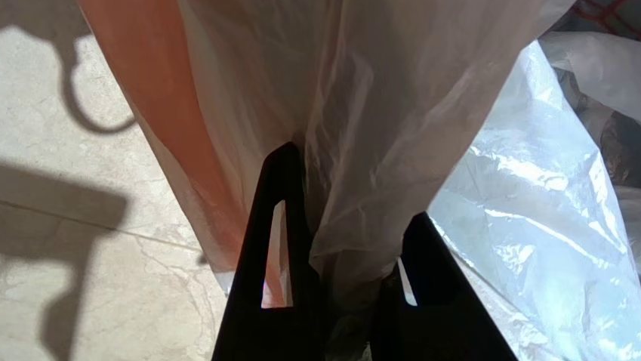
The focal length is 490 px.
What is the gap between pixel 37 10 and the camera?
11.86 inches

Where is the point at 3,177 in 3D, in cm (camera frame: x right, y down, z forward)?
(-23.5, -0.2, 34.5)

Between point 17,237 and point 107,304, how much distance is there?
101 mm

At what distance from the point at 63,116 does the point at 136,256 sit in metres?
0.136

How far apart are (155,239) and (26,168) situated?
0.115 metres

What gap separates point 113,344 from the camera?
0.453m

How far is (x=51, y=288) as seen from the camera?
40.2 cm

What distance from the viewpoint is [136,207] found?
15.37 inches

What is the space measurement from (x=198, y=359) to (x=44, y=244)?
20.1 centimetres

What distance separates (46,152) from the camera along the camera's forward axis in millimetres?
346

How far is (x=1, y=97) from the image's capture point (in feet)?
1.045

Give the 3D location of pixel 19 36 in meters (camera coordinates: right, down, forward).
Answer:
(-0.197, -0.094, 0.305)

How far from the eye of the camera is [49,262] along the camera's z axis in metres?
0.390

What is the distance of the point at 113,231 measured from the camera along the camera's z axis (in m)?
0.394

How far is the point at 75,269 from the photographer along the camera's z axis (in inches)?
15.80

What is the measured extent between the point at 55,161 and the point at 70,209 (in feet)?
0.140

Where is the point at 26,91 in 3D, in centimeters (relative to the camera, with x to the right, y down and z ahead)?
(-20.3, -6.1, 32.2)
